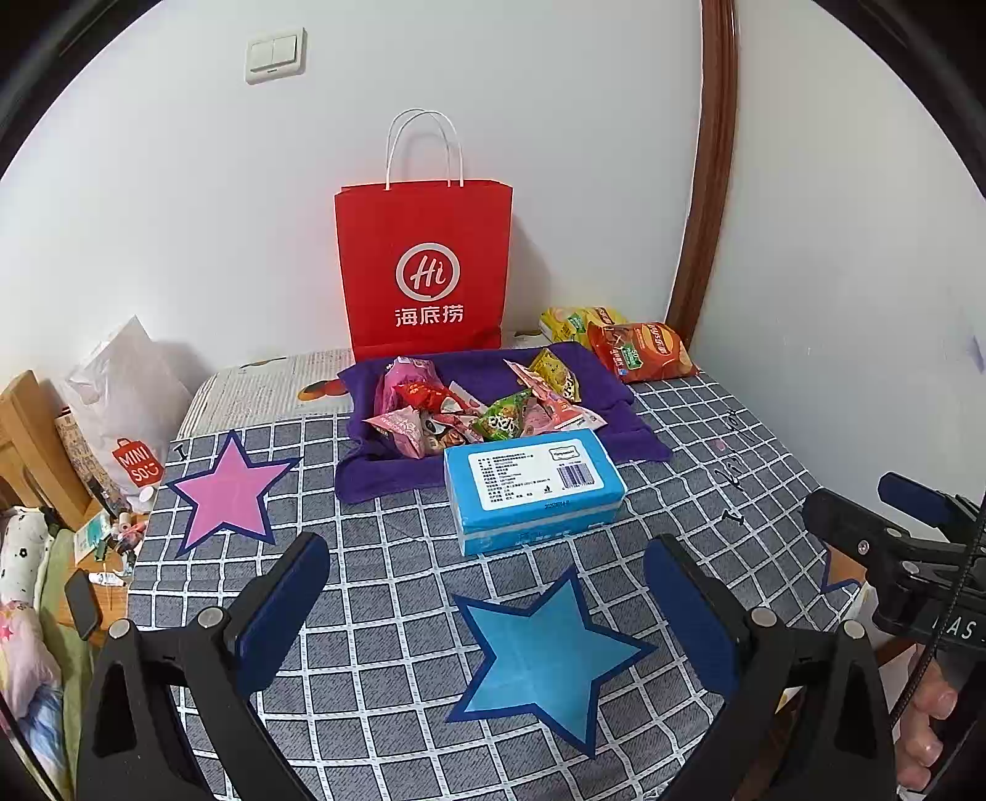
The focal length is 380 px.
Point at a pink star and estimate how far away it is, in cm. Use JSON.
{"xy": [224, 496], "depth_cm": 35.0}
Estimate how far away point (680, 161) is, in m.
0.546
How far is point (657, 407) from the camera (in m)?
0.519
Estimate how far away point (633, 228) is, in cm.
63.0
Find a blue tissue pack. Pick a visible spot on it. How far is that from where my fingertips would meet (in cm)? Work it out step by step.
Where the fingertips would meet: pixel (485, 526), depth ~ 13.1 cm
Blue tissue pack: pixel (529, 490), depth ~ 32.1 cm
Ahead = object depth - fingertip depth = 32.1 - 13.1 = 19.0 cm
Right of the fingertips ~ 3.7 cm
Down from the fingertips ~ 1.9 cm
Total distance = sqrt(ahead**2 + right**2 + down**2) = sqrt(19.0**2 + 3.7**2 + 1.9**2) = 19.4 cm
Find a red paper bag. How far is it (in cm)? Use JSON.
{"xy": [423, 248], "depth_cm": 43.8}
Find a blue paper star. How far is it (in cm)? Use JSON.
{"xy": [549, 660], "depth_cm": 25.4}
